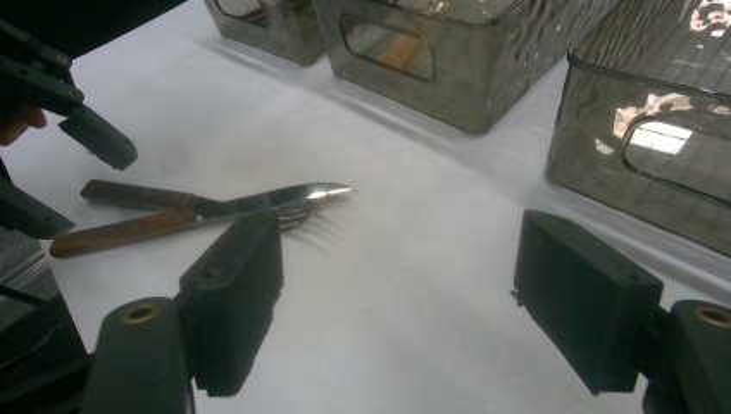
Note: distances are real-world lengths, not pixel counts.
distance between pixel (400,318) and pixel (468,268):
4 centimetres
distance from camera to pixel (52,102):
20 centimetres
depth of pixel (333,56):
30 centimetres
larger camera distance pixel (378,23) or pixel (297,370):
Pixel (378,23)
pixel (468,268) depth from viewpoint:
19 centimetres
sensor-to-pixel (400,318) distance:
18 centimetres
